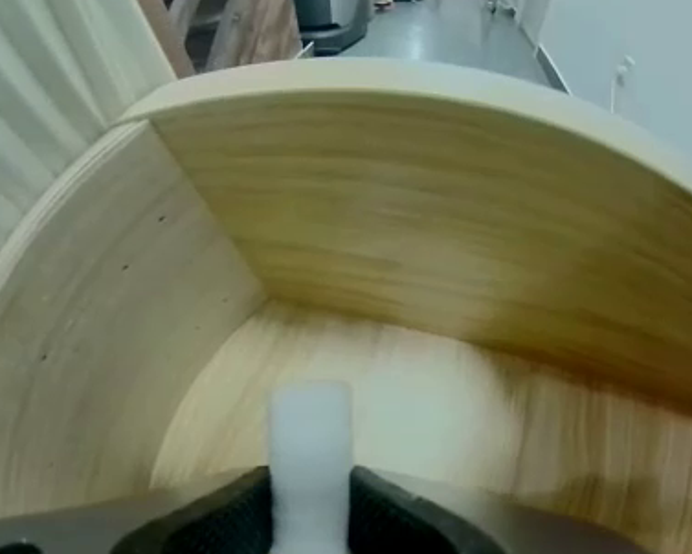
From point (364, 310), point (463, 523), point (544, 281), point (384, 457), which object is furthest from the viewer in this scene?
point (364, 310)

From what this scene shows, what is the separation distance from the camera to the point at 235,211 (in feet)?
0.286

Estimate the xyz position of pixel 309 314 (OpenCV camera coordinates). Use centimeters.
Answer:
(-1.8, 1.8, 13.2)

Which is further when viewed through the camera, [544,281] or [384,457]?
[384,457]

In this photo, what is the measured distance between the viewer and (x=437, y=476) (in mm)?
91

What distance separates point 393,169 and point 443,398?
0.303 feet

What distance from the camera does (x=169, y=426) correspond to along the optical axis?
0.351 ft

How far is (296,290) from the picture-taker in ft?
0.408

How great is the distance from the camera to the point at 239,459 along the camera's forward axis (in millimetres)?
98

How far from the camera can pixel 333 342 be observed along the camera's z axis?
4.88 inches

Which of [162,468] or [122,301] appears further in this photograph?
[162,468]

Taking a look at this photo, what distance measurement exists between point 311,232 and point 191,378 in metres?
0.093

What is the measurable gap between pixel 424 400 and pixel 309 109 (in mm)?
108

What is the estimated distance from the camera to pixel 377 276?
3.84 inches

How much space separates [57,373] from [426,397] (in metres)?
0.137

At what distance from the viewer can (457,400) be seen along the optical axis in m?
0.106

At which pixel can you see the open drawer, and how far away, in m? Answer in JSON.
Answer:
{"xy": [496, 219], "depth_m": 0.063}

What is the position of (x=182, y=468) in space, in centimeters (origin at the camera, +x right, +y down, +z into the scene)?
(-7.6, 8.8, 9.6)
